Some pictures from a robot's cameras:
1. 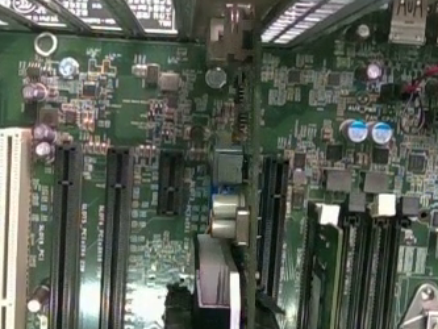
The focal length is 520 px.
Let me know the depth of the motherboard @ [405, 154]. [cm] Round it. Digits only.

21

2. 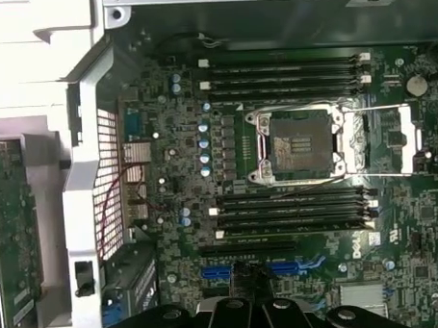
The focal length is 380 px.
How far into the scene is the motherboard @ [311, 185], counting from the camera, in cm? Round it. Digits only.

36

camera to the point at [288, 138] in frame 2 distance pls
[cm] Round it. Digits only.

36

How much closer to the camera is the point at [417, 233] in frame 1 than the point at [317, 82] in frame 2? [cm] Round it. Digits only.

14

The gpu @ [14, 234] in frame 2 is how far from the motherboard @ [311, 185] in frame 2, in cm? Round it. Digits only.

26

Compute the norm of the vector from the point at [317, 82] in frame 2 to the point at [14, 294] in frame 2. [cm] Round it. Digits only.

32

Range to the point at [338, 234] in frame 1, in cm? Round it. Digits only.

18

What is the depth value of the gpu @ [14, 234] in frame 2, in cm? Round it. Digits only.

32

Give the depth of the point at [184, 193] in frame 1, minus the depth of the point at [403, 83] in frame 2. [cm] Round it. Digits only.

-15

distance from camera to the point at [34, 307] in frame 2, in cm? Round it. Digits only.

35

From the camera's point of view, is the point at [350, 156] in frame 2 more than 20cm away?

Yep

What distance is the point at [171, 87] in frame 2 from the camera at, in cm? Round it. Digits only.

36

